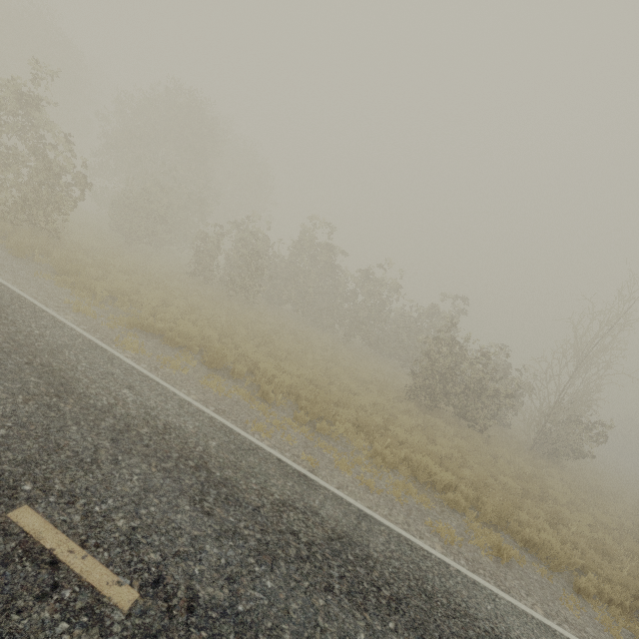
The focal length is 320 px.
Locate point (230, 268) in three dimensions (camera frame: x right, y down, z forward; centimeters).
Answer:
(-599, -345, 2141)

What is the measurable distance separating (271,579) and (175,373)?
5.43 metres

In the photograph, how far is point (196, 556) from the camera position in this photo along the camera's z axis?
358 cm

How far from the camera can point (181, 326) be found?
9523 millimetres

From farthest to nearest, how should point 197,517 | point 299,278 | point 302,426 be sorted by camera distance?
point 299,278 > point 302,426 > point 197,517

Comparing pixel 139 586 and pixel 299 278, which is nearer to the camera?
pixel 139 586

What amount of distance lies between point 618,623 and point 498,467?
5892mm

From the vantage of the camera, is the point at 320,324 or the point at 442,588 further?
the point at 320,324

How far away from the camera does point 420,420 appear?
1360cm

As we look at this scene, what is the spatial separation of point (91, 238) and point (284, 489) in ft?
57.2

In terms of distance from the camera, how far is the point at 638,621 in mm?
7219

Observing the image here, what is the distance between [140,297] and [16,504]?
997 centimetres

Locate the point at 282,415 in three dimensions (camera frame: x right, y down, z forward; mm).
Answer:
(-998, 2568, 8516)

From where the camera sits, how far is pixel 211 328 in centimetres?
1098

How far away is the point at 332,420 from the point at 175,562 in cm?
670

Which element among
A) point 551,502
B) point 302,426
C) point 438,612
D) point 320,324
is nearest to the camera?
point 438,612

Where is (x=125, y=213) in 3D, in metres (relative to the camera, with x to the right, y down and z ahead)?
(-11.85, -6.49, 19.50)

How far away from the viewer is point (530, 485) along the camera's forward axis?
37.9 ft

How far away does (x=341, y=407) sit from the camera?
11.2 m

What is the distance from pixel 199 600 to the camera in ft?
10.4

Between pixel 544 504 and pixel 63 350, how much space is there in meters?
15.4

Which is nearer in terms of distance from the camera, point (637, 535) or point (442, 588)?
point (442, 588)

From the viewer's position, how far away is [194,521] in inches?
157
